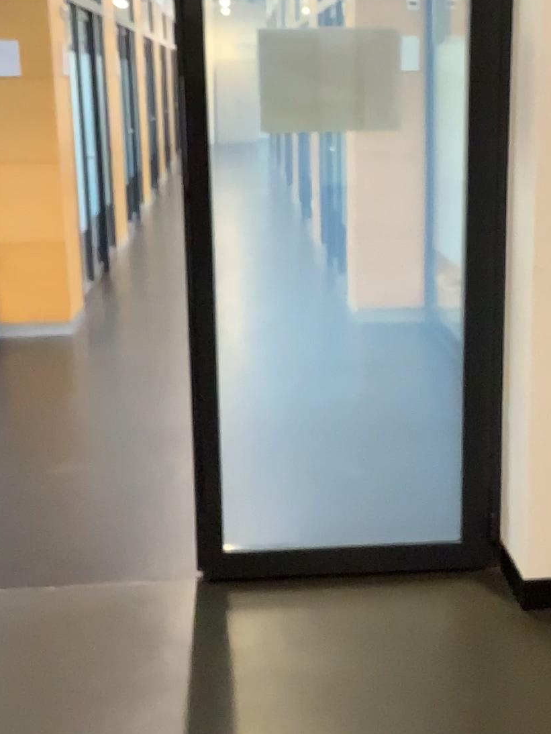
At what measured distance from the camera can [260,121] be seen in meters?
3.13

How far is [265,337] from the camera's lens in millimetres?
3290

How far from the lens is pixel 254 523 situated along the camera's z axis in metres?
3.56

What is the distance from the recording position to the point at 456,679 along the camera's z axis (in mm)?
2883

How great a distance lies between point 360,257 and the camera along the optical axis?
322 cm

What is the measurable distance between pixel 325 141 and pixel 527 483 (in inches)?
45.7

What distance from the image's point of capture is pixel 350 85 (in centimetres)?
311

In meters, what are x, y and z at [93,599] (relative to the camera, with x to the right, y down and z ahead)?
(-0.55, 0.71, 3.39)

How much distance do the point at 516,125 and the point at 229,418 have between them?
124 centimetres

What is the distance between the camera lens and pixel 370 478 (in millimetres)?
3500

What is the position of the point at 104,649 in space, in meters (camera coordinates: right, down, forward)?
(-0.48, 0.79, 3.10)

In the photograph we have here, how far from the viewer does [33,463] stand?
4530 mm

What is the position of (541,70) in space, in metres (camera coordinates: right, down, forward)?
(0.72, -0.80, 2.85)

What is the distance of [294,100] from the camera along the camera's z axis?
3115 millimetres

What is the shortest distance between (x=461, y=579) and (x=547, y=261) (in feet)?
3.59
